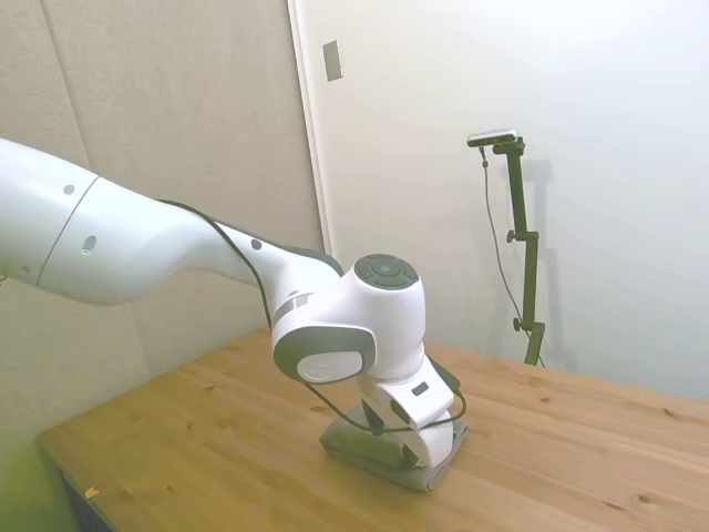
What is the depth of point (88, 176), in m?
0.366
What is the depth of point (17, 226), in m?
0.326
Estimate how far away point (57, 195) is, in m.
0.338
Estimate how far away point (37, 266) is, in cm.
34.2
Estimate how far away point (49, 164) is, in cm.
34.9
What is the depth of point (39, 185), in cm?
33.4
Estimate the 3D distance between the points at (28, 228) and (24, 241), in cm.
1.0
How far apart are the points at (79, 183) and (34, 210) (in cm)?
3.9
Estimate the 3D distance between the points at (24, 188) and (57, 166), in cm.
3.3
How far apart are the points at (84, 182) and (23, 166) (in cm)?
4.1
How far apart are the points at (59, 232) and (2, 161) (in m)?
0.065
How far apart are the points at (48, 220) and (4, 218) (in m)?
0.027
